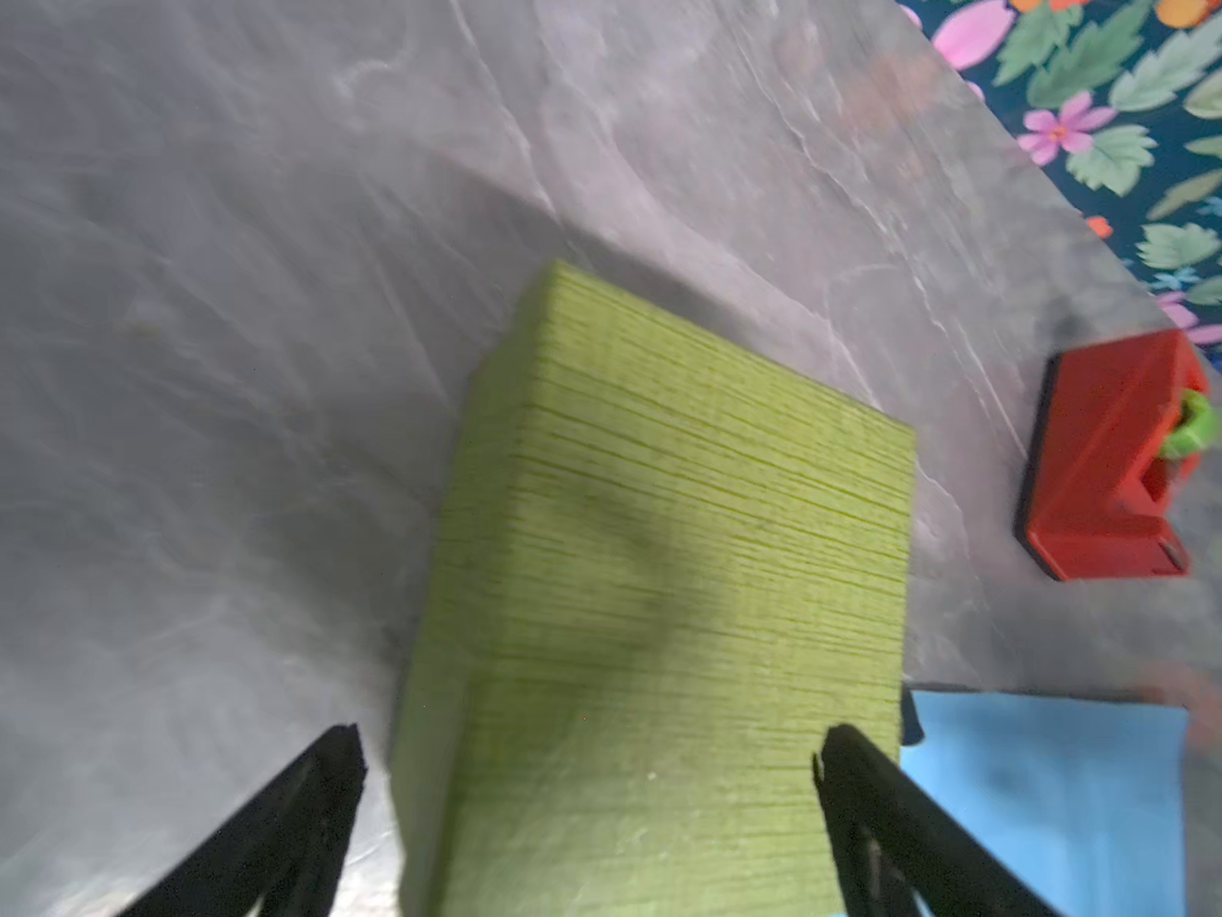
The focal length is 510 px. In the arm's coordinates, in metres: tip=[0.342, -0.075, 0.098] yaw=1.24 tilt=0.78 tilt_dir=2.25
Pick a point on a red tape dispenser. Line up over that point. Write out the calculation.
Red tape dispenser: at (1126, 415)
Spot straight below the gripper: (566, 737)
Error right in the image ≈ 0.403 m
Error up in the image ≈ 0.116 m
Image right, in the arm's axes = (cos(yaw), sin(yaw)) = (cos(1.24), sin(1.24)) = (0.325, 0.946)
Image up, in the arm's axes = (-sin(yaw), cos(yaw)) = (-0.946, 0.325)
Move = error right · image right + error up · image up = 0.403 · (0.325, 0.946) + 0.116 · (-0.946, 0.325) = (0.021, 0.419) m
Target = tip + move = (0.342, -0.075) + (0.021, 0.419) = (0.363, 0.344) m
Distance to move = √(0.021² + 0.419²) = 0.420 m
Lined up before the move (within 0.02 m)? 0.420 ≥ 0.02, so no
